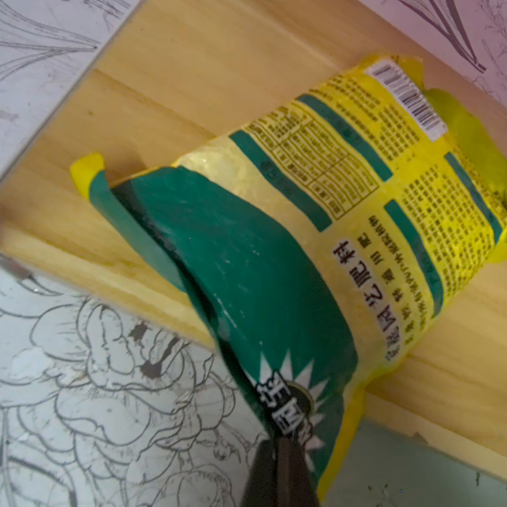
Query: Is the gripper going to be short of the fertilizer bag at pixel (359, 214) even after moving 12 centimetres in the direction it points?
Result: no
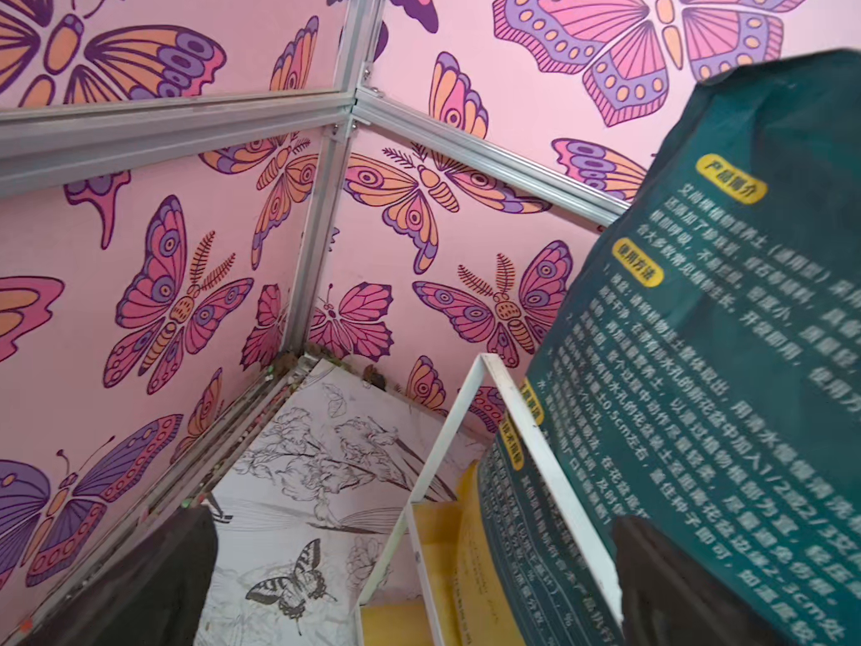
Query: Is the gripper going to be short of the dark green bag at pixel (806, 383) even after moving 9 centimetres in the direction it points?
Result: no
